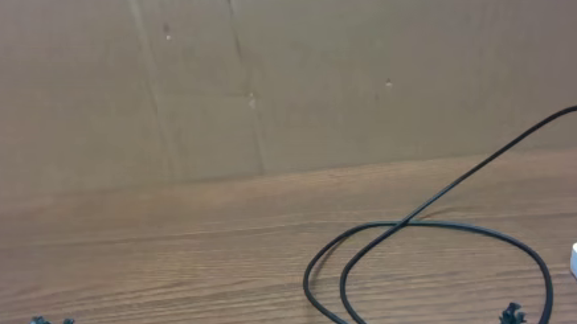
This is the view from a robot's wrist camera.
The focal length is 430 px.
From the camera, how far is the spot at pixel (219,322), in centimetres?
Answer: 37.1
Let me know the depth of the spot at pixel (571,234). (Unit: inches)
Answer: 15.7
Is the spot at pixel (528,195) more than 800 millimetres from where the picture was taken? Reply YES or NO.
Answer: NO
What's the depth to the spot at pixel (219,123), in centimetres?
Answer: 64.4
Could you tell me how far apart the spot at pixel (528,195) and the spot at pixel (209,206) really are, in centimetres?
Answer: 39.2
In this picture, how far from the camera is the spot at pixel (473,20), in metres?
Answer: 0.538
